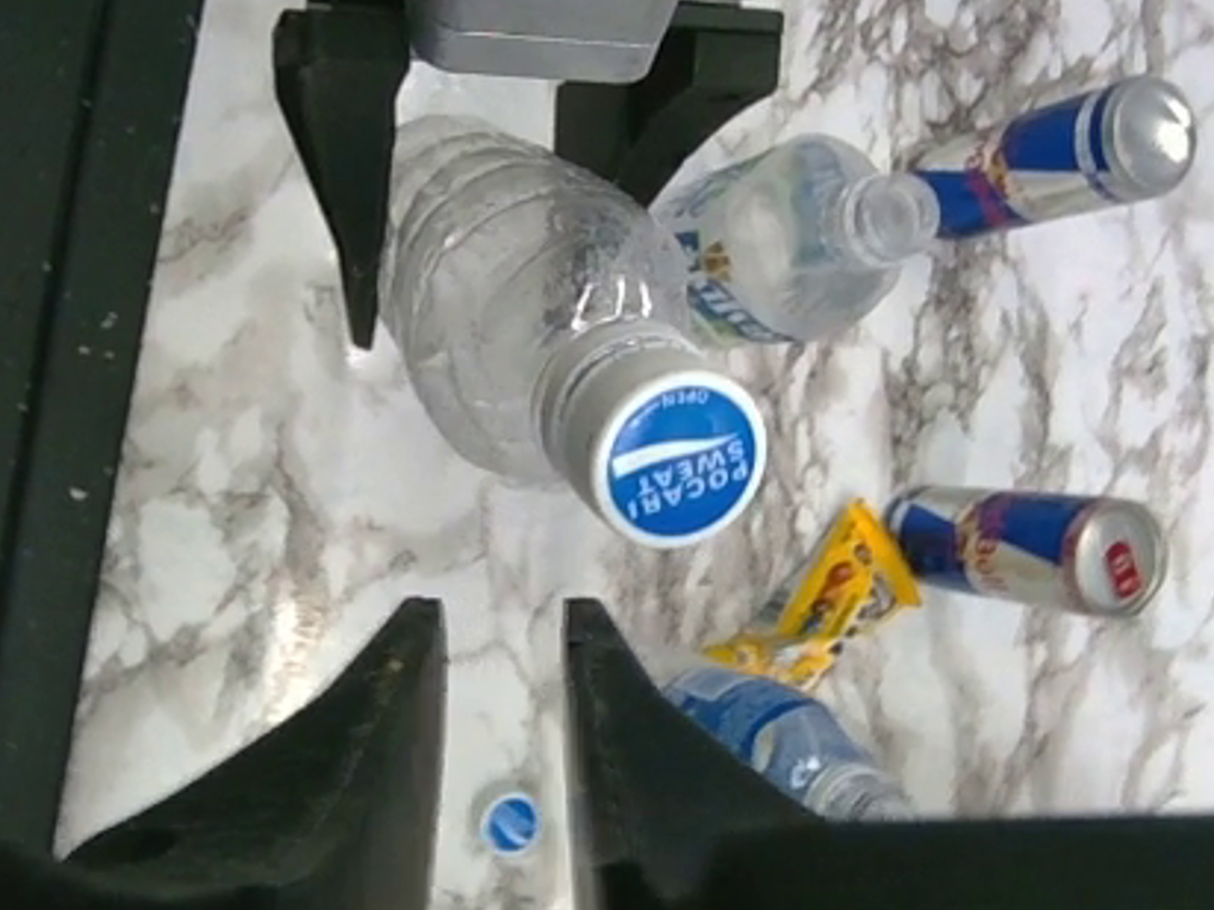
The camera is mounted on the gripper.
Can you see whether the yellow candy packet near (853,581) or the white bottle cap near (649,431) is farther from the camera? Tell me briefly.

It would be the yellow candy packet.

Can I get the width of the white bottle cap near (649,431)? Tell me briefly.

Somewhere near 2.7 centimeters.

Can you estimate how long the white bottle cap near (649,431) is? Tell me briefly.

close to 3.9 centimeters

